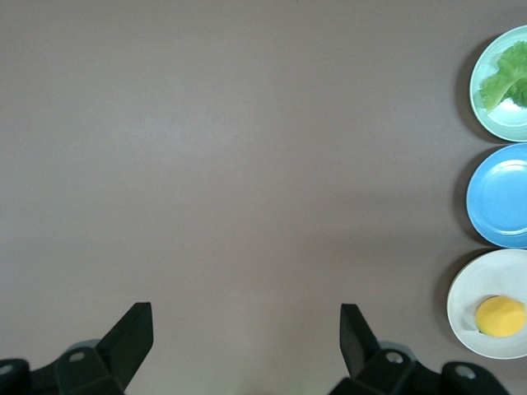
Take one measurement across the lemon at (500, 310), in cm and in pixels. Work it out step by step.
Physical size: about 7.6 cm
Opposite edges: (500, 295), (500, 336)
Apparent size = 336 - 295 = 41 px
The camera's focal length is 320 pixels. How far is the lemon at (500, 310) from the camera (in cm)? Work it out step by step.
Depth = focal length * physical size / apparent size = 320 * 7.6 / 41 = 59.3 cm
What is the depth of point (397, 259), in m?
0.64
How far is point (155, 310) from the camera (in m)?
0.68
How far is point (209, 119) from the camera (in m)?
0.62
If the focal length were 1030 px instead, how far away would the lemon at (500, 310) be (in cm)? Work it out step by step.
Depth = focal length * physical size / apparent size = 1030 * 7.6 / 41 = 190.9 cm
